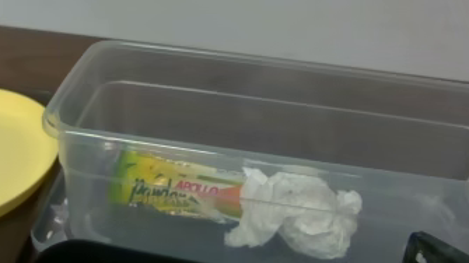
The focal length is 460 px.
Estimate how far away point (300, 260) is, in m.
0.281
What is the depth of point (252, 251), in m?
0.283
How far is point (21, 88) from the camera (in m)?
0.485
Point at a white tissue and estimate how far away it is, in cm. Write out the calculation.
Position in the image: (291, 204)
Edge pixels: (242, 207), (356, 222)
Size in pixels = √((356 - 242)² + (222 - 207)²) = 115 px
True size ≈ 6.5 cm
Depth = focal length × true size / size in pixels = 460 × 6.5 / 115 = 26.0 cm
